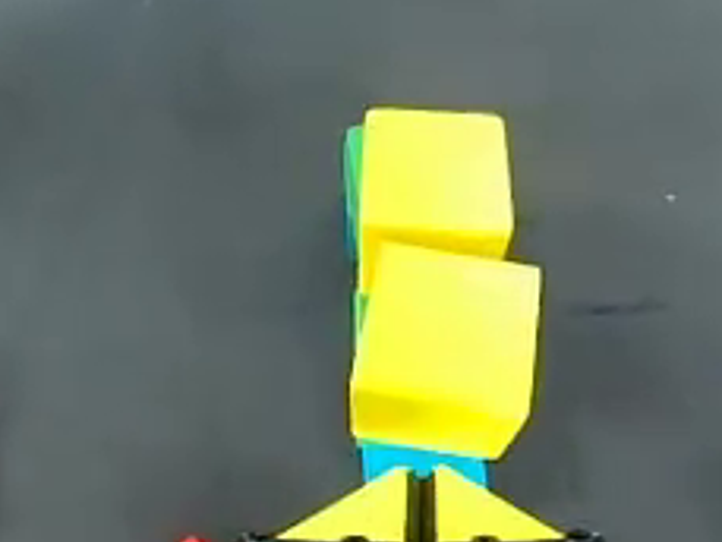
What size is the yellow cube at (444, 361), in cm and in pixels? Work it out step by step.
Actual size ≈ 3.7 cm
Opposite edges: (430, 448), (463, 255)
Size in the image = √((463 − 430)² + (448 − 255)²) = 196 px
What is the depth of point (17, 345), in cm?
19.0
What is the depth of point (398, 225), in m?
0.125
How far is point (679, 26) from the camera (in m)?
0.314
